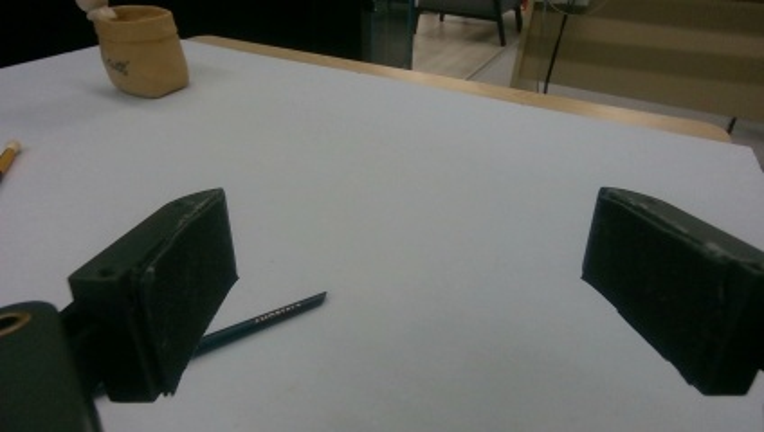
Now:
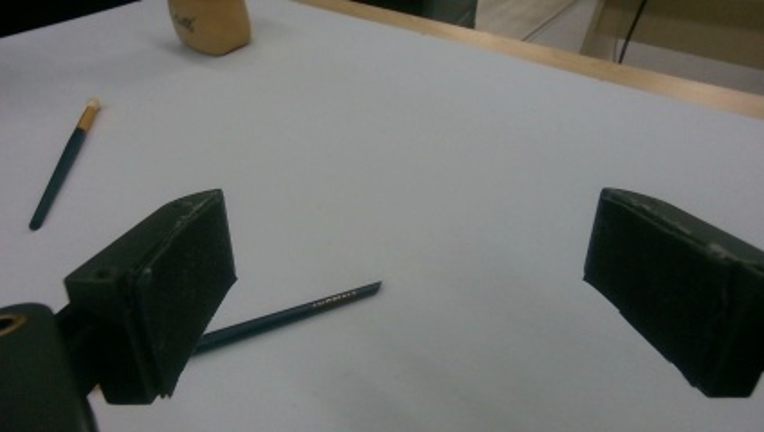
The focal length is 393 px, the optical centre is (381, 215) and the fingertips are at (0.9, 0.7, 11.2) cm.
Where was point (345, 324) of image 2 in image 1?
[290, 337]
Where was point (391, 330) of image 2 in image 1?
[340, 338]
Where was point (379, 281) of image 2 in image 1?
[324, 292]
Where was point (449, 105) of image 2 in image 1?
[387, 130]
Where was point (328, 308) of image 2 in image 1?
[272, 323]
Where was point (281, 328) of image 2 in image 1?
[225, 346]
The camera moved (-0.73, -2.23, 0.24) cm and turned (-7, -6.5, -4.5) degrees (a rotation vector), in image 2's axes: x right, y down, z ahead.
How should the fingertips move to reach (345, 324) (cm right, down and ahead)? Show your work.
Same point in image 1: (290, 337)
Lens distortion: small
Without the rotation = (290, 337) rotated by (7, 6.5, 4.5) degrees = (331, 279)
Parallax in y = 279 - 324 = -45 px
Pixels from centre = 279 - 215 = 64 px
Depth = (focal length * move down - pixels from centre * move ahead) / parallax = (393 * (-2.23) - 64 * 0.24) / (-45) = (-876.39 - 15.36) / (-45) = -891.75 / (-45) = 19.8 cm
Right of the camera = (x - centre x) * depth / focal length = (345 - 381) * 19.8 / 393 = -1.8 cm
Down from the camera = (y - centre y) * depth / focal length = (324 - 215) * 19.8 / 393 = 5.5 cm
From the fingertips = (right, down, depth) - fingertips = (-1.8, 5.5, 19.8) - (0.9, 0.7, 11.2) = (-2.7, 4.8, 8.6) cm
Between the fingers? no
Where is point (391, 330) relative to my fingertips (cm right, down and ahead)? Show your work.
Same point in image 1: (340, 338)
Lens distortion: small
Without the rotation = (340, 338) rotated by (7, 6.5, 4.5) degrees = (378, 285)
Parallax in y = 285 - 330 = -45 px
Pixels from centre = 285 - 215 = 70 px
Depth = (focal length * move down - pixels from centre * move ahead) / parallax = (393 * (-2.23) - 70 * 0.24) / (-45) = (-876.39 - 16.8) / (-45) = -893.19 / (-45) = 19.8 cm
Right of the camera = (x - centre x) * depth / focal length = (391 - 381) * 19.8 / 393 = 0.5 cm
Down from the camera = (y - centre y) * depth / focal length = (330 - 215) * 19.8 / 393 = 5.8 cm
From the fingertips = (right, down, depth) - fingertips = (0.5, 5.8, 19.8) - (0.9, 0.7, 11.2) = (-0.4, 5.1, 8.6) cm
Between the fingers? no
